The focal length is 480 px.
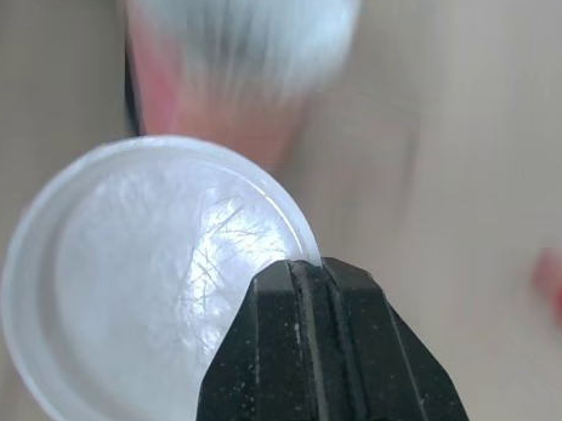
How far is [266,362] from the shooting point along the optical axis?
0.060m

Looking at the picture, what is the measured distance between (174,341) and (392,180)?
7.91 inches

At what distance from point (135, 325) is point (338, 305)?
0.056 meters

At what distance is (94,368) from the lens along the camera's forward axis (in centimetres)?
10.3

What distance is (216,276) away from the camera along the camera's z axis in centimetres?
10.9

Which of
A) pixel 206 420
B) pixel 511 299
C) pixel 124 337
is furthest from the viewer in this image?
pixel 511 299

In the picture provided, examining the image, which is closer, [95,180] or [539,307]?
[95,180]

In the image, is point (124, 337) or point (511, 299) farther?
point (511, 299)

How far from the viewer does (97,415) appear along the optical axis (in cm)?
9.9

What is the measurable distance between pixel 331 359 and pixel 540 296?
26.6 centimetres

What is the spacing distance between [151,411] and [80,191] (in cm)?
5.2

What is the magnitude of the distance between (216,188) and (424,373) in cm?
6.4

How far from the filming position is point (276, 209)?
0.110 meters

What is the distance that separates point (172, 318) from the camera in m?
0.107

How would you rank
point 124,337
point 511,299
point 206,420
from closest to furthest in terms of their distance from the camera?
point 206,420
point 124,337
point 511,299

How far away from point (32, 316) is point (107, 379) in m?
0.022

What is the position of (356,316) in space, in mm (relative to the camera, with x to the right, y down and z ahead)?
(11, 15, 67)

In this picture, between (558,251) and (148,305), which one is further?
(558,251)

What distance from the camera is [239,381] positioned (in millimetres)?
60

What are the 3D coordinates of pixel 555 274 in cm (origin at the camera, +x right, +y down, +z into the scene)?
(16.6, 3.9, 28.8)

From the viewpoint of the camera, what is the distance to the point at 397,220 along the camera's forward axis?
27.4 cm

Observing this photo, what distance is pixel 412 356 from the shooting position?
65mm

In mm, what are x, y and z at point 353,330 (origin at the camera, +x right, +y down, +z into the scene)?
(10, 16, 65)
